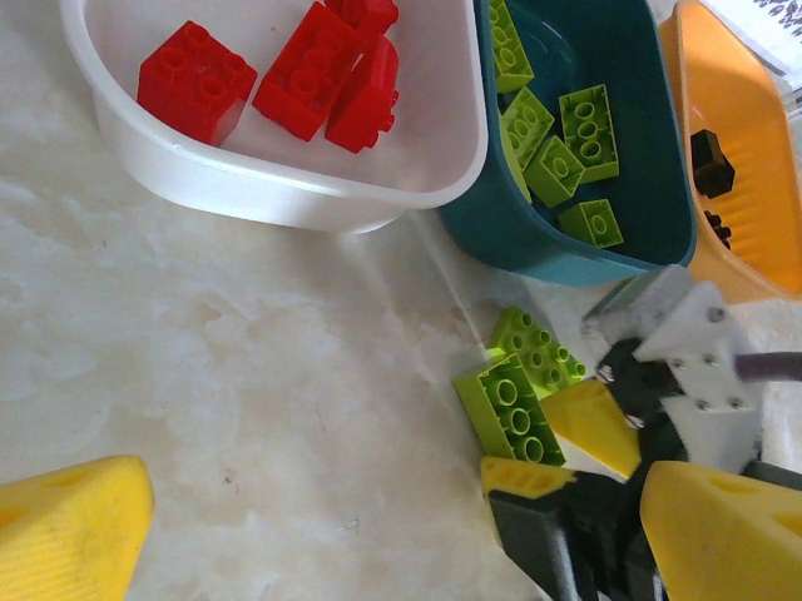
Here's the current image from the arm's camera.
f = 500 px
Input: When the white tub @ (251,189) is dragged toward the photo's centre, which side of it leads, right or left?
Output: Right.
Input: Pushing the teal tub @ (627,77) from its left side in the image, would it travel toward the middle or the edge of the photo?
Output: The edge.
